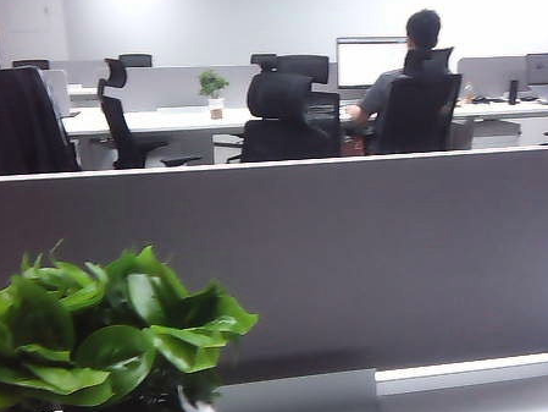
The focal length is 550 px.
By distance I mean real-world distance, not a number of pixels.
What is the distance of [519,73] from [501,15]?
2.330 feet

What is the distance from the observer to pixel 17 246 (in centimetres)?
68.3

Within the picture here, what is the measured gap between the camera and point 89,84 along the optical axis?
5114 millimetres

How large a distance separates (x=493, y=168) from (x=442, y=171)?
0.234ft

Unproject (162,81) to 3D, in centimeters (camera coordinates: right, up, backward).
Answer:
(-84.3, 94.5, -424.5)

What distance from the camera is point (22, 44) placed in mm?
5363

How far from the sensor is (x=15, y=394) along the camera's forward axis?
1.128 ft

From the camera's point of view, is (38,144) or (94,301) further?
(38,144)

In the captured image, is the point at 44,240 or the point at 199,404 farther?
the point at 44,240

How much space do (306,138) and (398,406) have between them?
1363mm

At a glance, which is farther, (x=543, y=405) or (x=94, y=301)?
(x=543, y=405)

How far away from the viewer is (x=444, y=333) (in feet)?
2.66

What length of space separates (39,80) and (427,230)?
10.320 feet

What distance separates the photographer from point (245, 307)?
753mm

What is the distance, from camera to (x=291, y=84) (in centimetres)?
195.4

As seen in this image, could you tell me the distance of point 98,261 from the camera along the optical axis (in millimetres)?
703

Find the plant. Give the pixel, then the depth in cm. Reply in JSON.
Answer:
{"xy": [73, 342], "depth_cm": 38.3}

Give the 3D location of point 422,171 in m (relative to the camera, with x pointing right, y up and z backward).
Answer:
(0.196, 0.045, -0.728)
